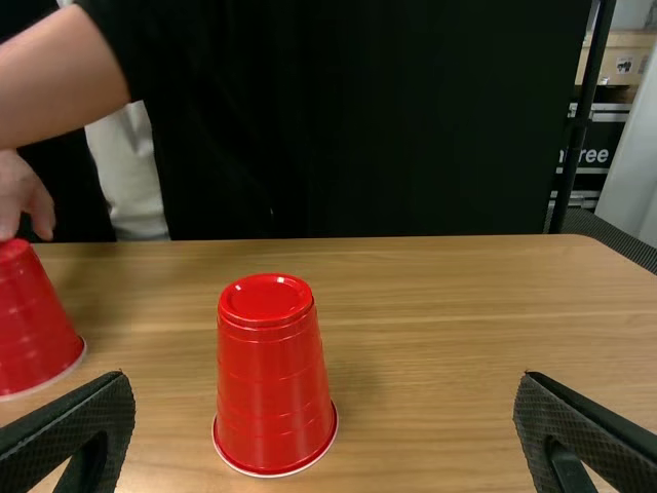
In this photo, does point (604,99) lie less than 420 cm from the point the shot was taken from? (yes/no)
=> yes
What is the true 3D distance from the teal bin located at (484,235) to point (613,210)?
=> No teal bin in view, so I can't say.
